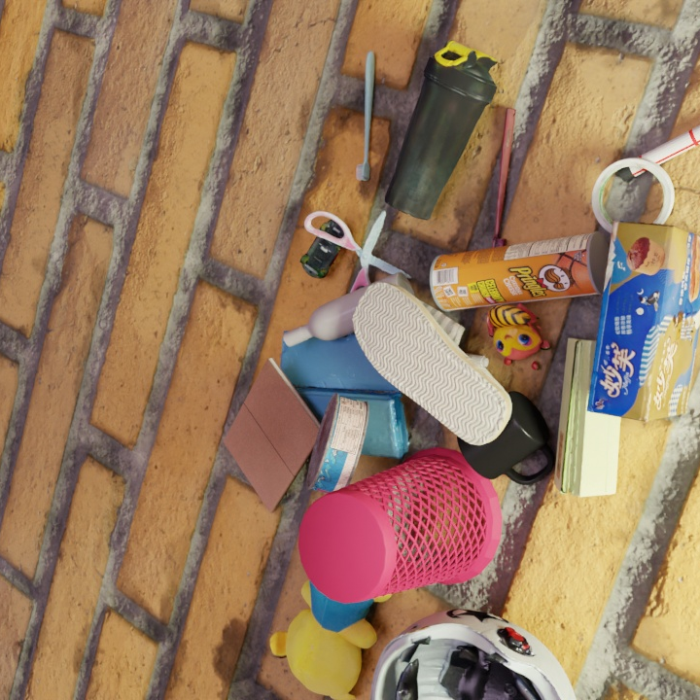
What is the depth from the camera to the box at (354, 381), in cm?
126.1
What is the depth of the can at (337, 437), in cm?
116.0
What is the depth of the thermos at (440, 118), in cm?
115.3
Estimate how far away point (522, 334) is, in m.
1.088
